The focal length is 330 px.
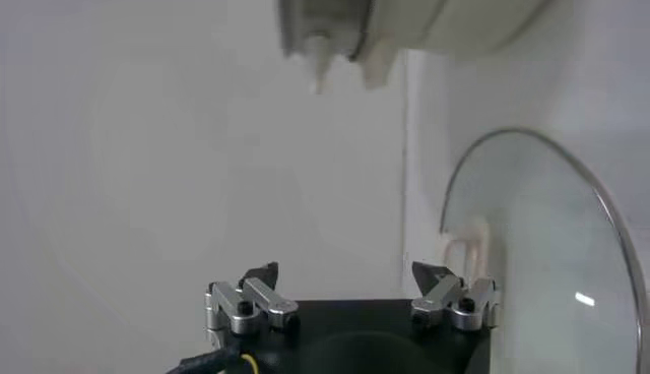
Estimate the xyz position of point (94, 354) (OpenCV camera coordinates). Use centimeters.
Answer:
(-46.8, 32.8, 66.2)

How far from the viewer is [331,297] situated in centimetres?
68.0

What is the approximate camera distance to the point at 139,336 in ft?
2.176

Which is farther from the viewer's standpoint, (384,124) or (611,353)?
(384,124)

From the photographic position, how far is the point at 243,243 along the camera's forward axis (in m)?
0.653

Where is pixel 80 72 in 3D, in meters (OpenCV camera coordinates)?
(-0.448, -0.212, 0.598)

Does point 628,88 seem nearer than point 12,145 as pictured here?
Yes

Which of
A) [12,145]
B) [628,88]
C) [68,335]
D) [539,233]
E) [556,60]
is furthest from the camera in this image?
[68,335]

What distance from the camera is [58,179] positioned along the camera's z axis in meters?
0.616

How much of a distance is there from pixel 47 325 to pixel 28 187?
0.893 ft

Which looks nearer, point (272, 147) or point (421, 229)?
point (421, 229)

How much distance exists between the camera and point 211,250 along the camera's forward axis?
651 millimetres

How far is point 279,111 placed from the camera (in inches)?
24.67

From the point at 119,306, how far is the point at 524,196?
723 mm

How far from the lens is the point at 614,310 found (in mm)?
217

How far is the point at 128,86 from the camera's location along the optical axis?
604 mm

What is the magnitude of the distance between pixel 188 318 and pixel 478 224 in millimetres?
578

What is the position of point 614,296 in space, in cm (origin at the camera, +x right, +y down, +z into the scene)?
(18.9, 7.0, 21.7)

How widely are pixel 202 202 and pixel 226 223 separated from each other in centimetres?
6.0

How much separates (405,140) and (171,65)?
45.6 centimetres

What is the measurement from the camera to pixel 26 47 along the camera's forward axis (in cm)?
58.9

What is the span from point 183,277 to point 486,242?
55.5 cm

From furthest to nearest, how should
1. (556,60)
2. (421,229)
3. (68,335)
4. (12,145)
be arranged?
(68,335) → (12,145) → (421,229) → (556,60)
